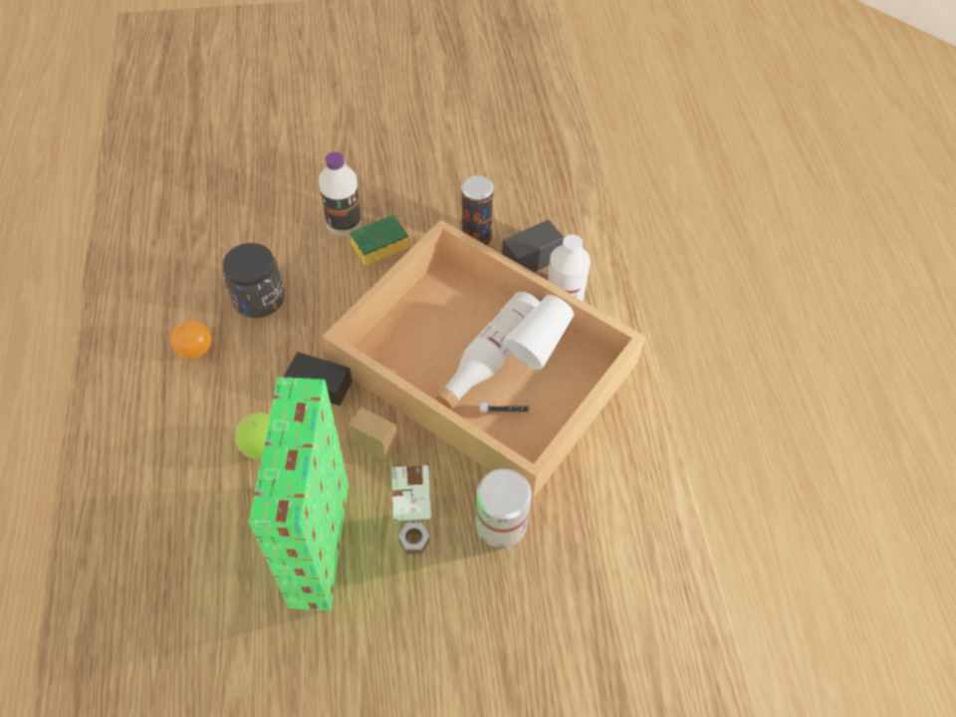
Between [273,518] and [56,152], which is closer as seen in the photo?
[273,518]

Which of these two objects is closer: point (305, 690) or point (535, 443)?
point (305, 690)

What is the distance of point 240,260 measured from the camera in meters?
1.48

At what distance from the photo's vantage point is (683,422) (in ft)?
8.11

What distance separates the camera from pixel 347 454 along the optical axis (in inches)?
55.39

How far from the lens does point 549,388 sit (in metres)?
1.47

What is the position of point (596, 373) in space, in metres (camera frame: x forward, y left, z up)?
(1.491, -0.189, -0.025)

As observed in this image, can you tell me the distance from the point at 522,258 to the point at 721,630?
661 mm

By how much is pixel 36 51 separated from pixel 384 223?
2293 mm

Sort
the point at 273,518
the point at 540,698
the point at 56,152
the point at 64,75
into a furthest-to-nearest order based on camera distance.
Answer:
the point at 64,75
the point at 56,152
the point at 540,698
the point at 273,518

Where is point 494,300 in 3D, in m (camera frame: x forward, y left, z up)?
(1.569, -0.028, 0.098)

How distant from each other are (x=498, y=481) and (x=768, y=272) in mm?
1762

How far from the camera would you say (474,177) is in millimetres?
1544

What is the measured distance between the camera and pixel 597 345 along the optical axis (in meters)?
1.52

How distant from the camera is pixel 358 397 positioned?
4.797 feet

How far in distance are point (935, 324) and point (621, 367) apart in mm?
1661

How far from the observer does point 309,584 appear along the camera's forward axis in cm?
118.9
